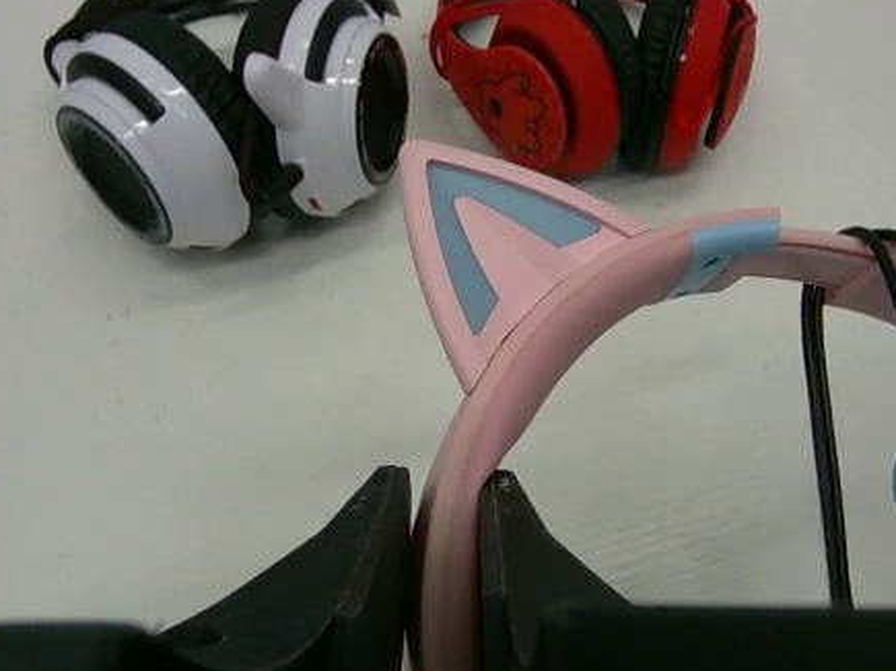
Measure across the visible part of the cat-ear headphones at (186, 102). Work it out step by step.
Physical span ≈ 14.8 cm
Edge pixels: (59, 126), (405, 63)
Apparent span = √((405 − 59)² + (126 − 63)²) = 352 px
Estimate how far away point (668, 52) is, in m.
0.354
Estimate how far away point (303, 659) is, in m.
0.061
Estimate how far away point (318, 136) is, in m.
0.324
